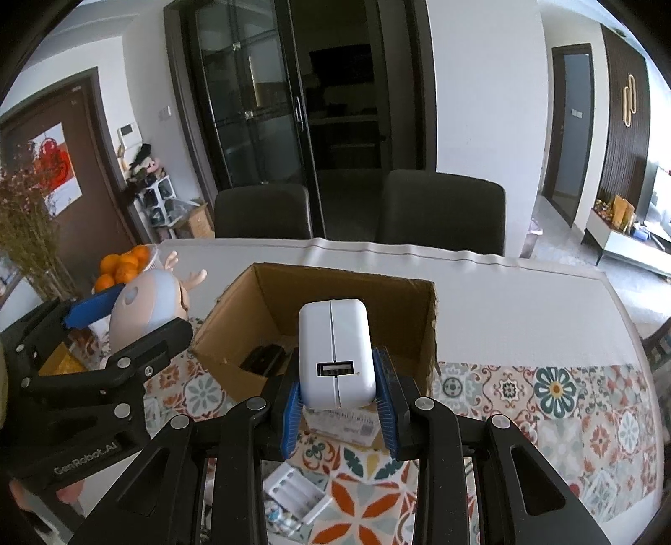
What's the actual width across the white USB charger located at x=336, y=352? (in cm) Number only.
2.8
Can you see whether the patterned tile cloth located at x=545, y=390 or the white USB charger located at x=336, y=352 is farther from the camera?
patterned tile cloth
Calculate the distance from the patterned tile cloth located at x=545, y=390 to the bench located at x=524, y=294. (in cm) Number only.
21.6
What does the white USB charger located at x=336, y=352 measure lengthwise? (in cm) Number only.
4.2
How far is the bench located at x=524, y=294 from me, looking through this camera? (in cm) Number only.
42.5
